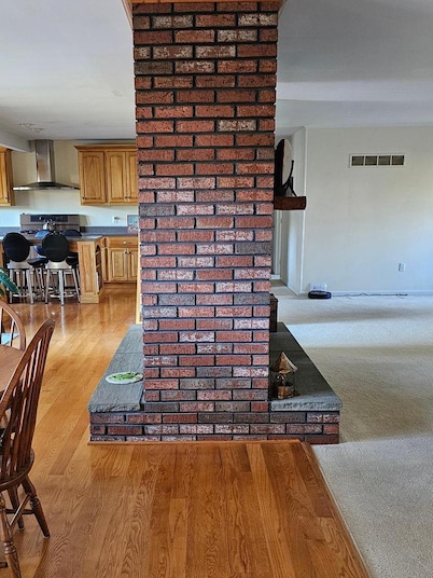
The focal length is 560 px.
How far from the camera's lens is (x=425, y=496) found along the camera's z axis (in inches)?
98.5

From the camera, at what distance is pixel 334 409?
10.00 ft

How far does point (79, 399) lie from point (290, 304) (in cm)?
422

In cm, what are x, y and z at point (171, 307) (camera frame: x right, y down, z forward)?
(-24, 11, 303)

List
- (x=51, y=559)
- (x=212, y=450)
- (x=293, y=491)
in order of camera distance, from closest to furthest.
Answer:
1. (x=51, y=559)
2. (x=293, y=491)
3. (x=212, y=450)

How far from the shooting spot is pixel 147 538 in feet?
6.80

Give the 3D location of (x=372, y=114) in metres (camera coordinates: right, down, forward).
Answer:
(1.81, -2.01, 6.94)

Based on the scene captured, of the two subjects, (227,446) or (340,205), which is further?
(340,205)

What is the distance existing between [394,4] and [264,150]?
3.36ft

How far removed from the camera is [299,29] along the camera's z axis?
3.52m

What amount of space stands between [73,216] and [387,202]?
4.86 meters

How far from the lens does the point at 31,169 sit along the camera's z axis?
30.5 feet

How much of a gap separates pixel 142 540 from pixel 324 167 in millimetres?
6681

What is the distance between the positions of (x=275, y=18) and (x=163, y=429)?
2.16m

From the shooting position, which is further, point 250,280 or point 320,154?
point 320,154

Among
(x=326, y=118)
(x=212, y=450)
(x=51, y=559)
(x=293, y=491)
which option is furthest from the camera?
(x=326, y=118)

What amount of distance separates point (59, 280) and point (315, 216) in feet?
11.9

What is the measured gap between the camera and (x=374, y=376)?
4.31 meters

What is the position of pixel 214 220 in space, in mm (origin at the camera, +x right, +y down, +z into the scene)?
(-13, -350, 2972)

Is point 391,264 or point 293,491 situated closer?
point 293,491

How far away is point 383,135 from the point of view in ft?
26.2

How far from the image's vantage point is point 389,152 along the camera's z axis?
26.3 ft

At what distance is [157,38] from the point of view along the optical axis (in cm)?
286
